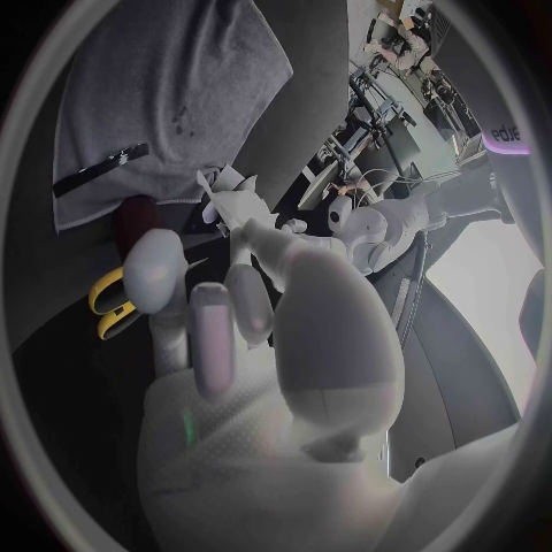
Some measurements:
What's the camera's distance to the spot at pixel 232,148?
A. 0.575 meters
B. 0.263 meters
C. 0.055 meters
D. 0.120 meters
B.

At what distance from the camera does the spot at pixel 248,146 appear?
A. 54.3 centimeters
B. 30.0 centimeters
B.

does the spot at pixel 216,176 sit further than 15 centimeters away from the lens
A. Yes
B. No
A.

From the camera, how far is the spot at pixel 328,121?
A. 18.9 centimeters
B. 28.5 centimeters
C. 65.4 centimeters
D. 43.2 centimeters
D.

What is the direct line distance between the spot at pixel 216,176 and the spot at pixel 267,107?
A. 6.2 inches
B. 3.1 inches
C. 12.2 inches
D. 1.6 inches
A.

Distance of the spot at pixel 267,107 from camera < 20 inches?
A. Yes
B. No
A.

